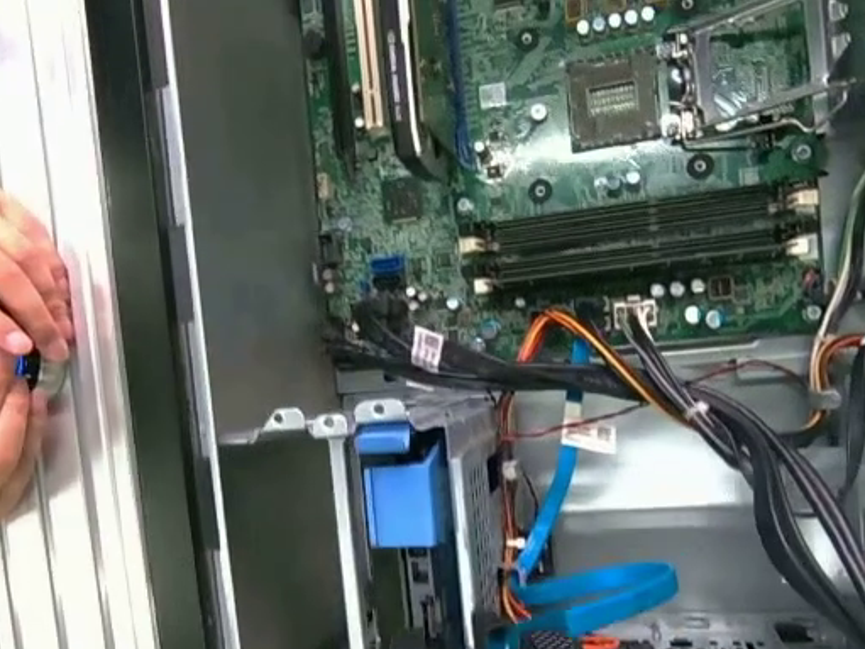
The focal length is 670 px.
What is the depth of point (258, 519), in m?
0.28
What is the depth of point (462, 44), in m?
0.34
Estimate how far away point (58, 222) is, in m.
0.44
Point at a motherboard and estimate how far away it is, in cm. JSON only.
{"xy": [600, 151], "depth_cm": 32.7}
